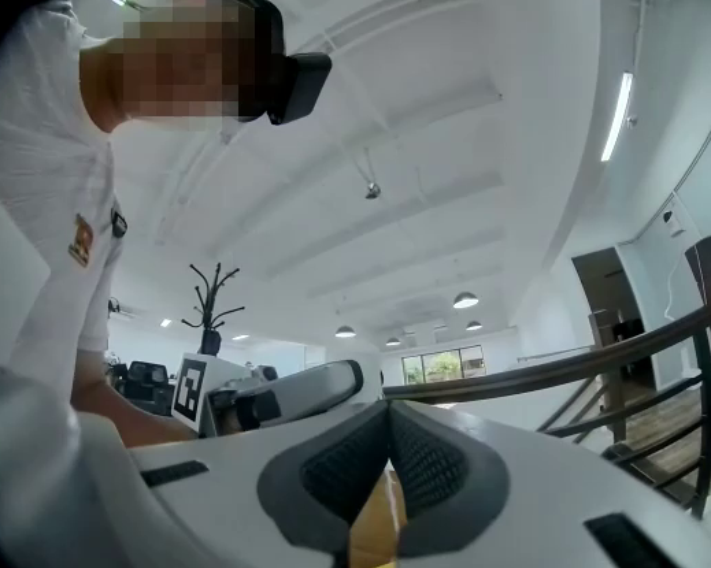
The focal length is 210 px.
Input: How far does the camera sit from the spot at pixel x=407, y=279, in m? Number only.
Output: 6.029
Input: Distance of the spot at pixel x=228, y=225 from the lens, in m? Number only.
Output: 4.041
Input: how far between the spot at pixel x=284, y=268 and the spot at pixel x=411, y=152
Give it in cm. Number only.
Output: 420.4
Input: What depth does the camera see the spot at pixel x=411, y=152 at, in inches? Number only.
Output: 109.7
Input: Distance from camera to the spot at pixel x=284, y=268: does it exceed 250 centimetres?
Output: yep
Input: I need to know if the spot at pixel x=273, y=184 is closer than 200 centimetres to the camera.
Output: nope
